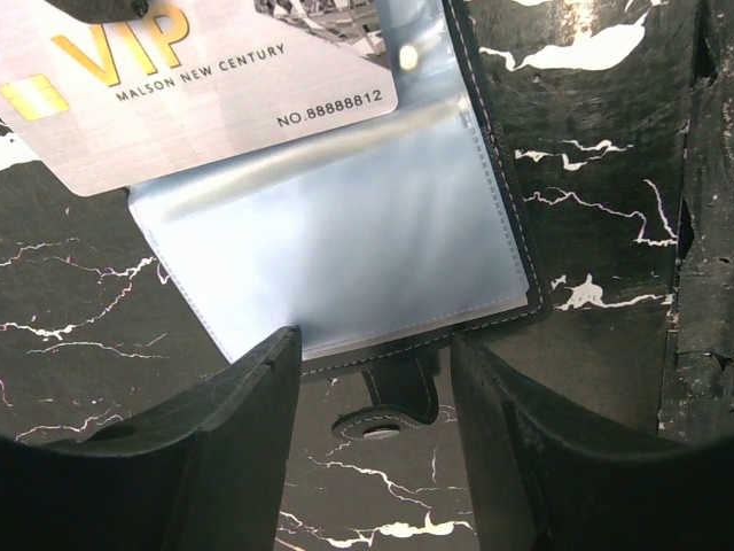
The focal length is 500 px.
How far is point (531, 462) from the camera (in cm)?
7.0
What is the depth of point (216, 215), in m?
0.132
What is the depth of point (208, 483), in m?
0.070
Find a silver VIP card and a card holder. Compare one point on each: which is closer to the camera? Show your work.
Silver VIP card: at (158, 94), depth: about 10.7 cm
Card holder: at (348, 234), depth: about 13.1 cm
Comparison: 10.7 < 13.1
Closer to the camera: silver VIP card
